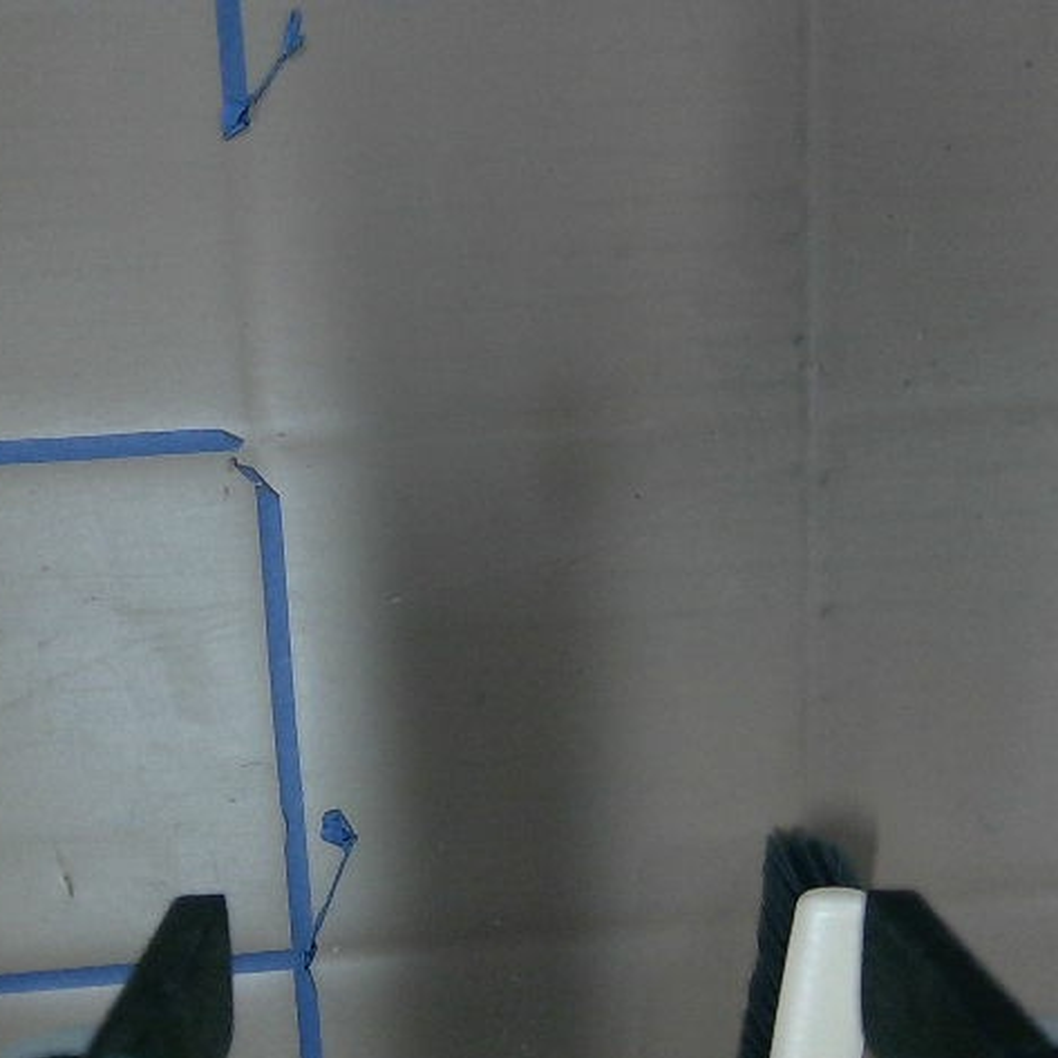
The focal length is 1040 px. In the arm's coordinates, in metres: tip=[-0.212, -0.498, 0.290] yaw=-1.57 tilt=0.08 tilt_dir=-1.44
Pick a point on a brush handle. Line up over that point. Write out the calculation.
Brush handle: pixel (817, 1038)
Where the gripper would land: (455, 602)
Gap right in the image ≈ 0.147 m
Gap up in the image ≈ -0.187 m
Image right, in the arm's axes = (cos(yaw), sin(yaw)) = (cos(-1.57), sin(-1.57)) = (0.001, -1.000)
Image up, in the arm's axes = (-sin(yaw), cos(yaw)) = (1.000, 0.001)
Move = gap right × image right + gap up × image up = 0.147 × (0.001, -1.000) + (-0.187) × (1.000, 0.001) = (-0.187, -0.147) m
New position = tip + move = (-0.212, -0.498) + (-0.187, -0.147) = (-0.399, -0.645) m
Distance to move = √((-0.187)² + (-0.147)²) = 0.238 m
Lined up to begin with (within 0.02 m)? 0.238 ≥ 0.02, so no
